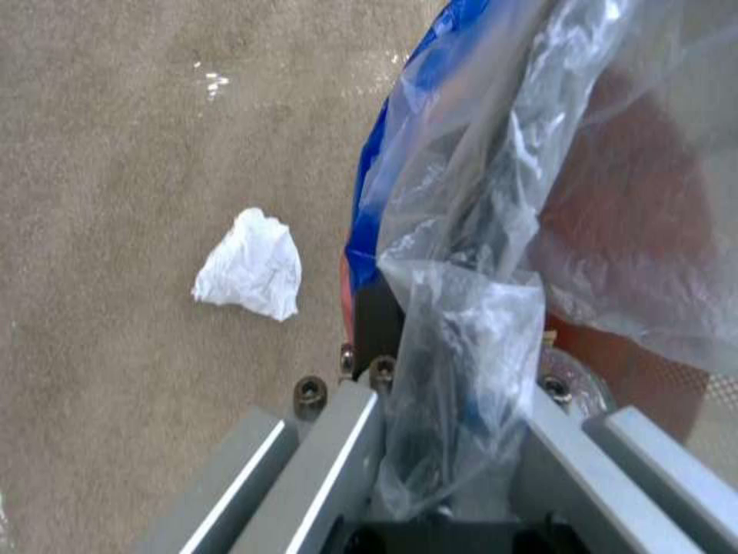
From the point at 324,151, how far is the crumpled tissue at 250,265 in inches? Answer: Approx. 5.7 inches
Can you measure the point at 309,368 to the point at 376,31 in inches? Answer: Approx. 13.6 inches
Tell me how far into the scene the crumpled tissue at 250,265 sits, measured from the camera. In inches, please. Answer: Approx. 15.6 inches
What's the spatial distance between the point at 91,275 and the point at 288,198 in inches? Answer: Approx. 8.1 inches
